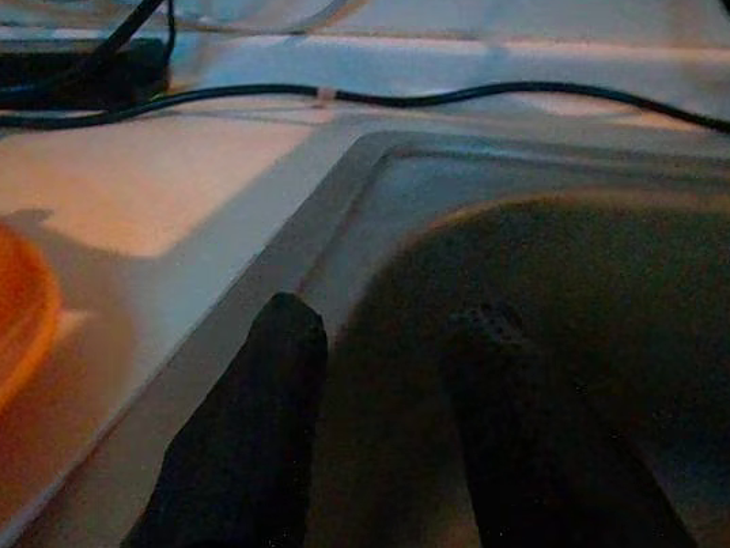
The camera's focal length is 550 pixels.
Measure the straight-line distance from pixel x=269, y=162 to pixel x=350, y=150. Give it in mm.
approximately 39 millimeters

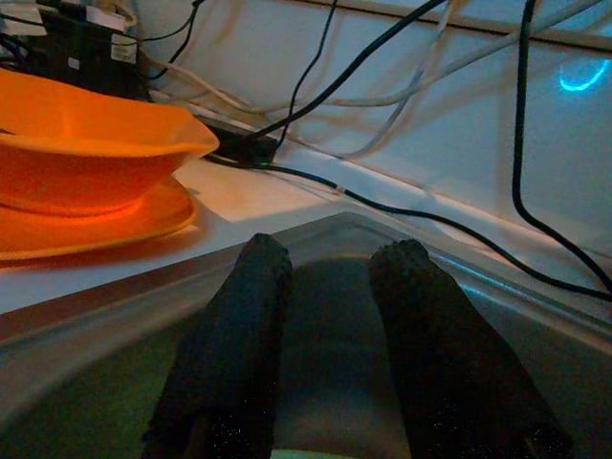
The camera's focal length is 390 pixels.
Measure the straight-line distance from pixel x=290, y=183 to pixel x=365, y=163. Give it in mm.
approximately 92 millimeters

